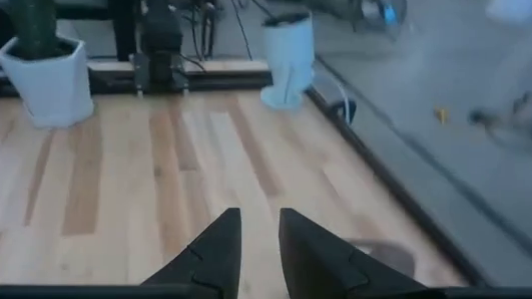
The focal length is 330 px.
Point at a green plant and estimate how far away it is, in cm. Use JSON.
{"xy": [35, 29], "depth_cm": 53.8}
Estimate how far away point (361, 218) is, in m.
0.525
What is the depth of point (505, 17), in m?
4.116
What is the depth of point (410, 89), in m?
3.024
